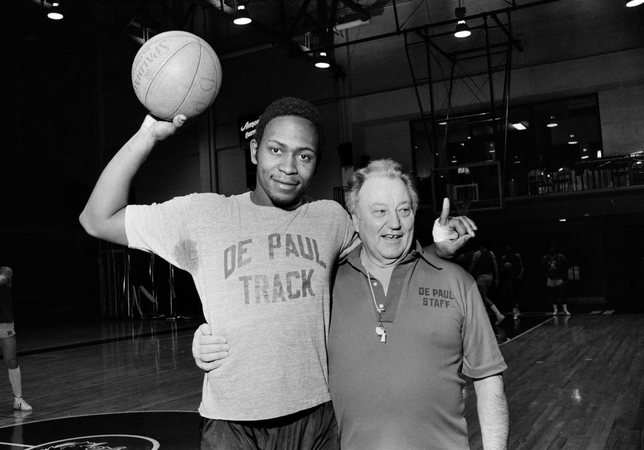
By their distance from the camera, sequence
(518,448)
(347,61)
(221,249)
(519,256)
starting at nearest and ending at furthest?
(221,249)
(518,448)
(519,256)
(347,61)

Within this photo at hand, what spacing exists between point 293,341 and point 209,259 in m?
0.31

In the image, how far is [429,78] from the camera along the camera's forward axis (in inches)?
517

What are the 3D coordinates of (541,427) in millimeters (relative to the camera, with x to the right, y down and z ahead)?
(1574, 1447, 4168)

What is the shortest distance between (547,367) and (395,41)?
10.3 m

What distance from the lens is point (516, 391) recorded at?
535cm

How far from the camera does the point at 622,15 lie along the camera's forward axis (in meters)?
12.9

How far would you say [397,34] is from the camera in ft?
40.5

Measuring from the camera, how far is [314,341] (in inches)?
60.2

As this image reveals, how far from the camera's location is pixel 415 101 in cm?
1469

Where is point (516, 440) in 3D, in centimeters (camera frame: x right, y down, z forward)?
(128, 142, 385)

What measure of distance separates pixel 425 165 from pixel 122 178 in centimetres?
1458

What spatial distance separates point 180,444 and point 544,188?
39.5 feet

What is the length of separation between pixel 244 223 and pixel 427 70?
13142 mm

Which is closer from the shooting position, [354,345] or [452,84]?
[354,345]

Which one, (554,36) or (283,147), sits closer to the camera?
(283,147)

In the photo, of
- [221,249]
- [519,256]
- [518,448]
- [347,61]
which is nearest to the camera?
[221,249]

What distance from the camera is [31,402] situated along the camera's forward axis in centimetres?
568

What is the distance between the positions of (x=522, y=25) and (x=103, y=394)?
12.2m

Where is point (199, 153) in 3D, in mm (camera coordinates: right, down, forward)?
(-3530, -2056, 16828)

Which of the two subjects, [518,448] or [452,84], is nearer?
[518,448]

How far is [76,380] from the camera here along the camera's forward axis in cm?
689

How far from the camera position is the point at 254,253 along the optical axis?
1518 mm
